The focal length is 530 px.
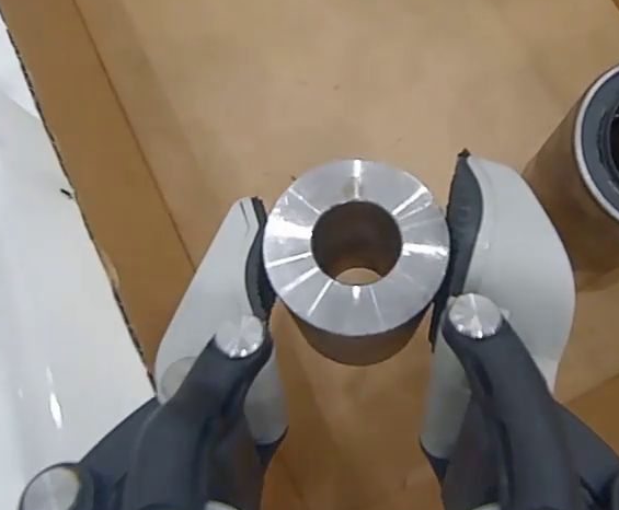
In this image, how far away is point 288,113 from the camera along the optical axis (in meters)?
0.209

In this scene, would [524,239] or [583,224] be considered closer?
[524,239]

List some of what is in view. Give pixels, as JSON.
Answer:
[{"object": "short silver metal bushing", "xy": [358, 245]}]

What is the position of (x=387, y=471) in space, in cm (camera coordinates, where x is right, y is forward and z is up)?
(2.6, 18.7, -7.5)

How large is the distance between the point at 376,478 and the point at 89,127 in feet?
0.509

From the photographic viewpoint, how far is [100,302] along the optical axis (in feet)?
0.482

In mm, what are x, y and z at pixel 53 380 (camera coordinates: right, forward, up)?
(-52, 114, -25)

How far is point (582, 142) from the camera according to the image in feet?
0.401

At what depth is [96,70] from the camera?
0.706ft

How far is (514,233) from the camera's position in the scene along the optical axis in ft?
0.312

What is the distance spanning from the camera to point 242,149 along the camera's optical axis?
0.693 ft

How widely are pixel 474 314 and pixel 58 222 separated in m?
0.113

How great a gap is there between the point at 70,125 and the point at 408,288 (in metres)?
0.123

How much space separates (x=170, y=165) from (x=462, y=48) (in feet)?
0.419

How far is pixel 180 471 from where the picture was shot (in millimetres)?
73

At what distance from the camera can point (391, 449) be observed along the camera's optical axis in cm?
18.8

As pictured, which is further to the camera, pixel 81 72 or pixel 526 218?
pixel 81 72
